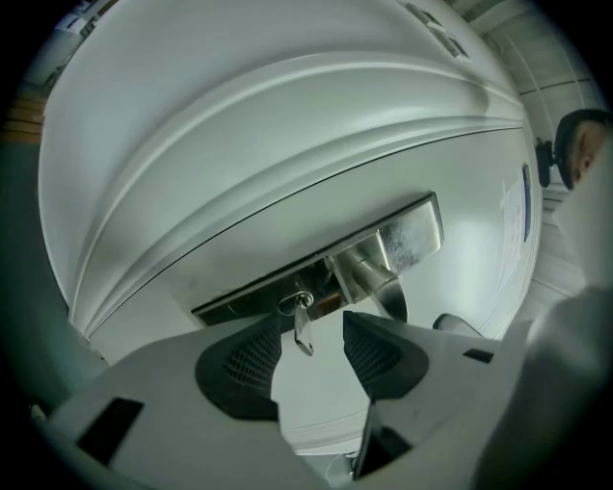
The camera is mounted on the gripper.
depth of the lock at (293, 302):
13.5 centimeters
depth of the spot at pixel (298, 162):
11.5 centimeters
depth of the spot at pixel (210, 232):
12.4 centimeters
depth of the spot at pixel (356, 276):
13.0 centimeters
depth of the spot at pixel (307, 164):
11.7 centimeters
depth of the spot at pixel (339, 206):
13.4 centimeters
